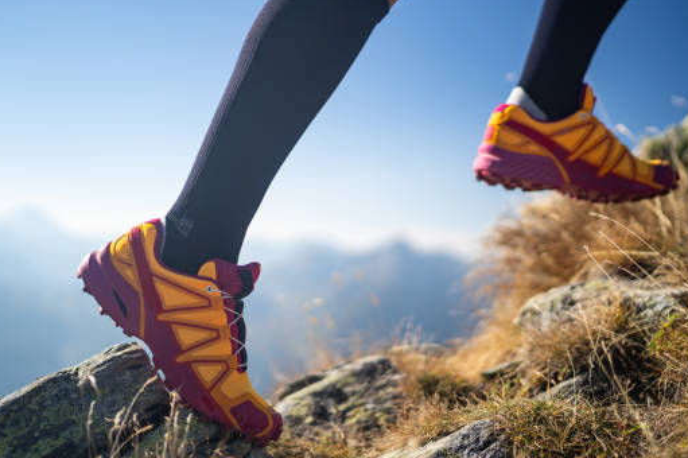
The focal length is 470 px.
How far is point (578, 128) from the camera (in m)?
0.655
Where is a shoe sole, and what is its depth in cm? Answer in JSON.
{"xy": [152, 337], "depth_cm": 52.1}
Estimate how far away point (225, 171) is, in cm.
48.1
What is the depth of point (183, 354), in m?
0.518
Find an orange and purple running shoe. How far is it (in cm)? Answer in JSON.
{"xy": [186, 325], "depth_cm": 51.9}
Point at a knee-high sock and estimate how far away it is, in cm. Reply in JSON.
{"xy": [273, 101], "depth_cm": 46.4}
